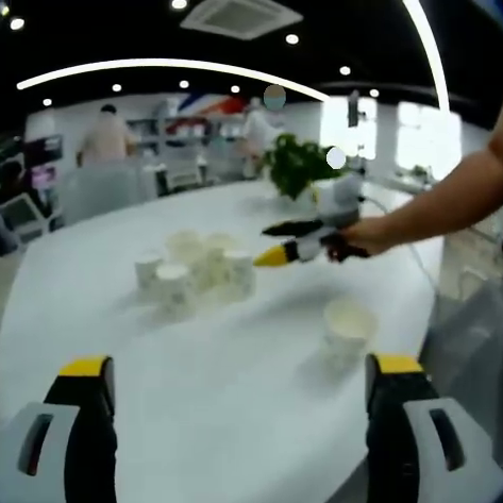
Query: Sweeping a sheet leftward across the whole view, which ends up covered first: the plant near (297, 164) or the white paper cup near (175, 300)?
Result: The plant
Query: A gripper sweeps horizontally across the image from the right edge to the left edge. Which does it pass first, the white paper cup or the plant?
Result: The plant
Query: If the arm drove the camera straight at either of the white paper cup or the plant at the same speed, which would leave less time to stop before impact?
Result: The white paper cup
Query: If a flash went off at the camera, which object would its light reach first, the white paper cup or the plant?
Result: The white paper cup
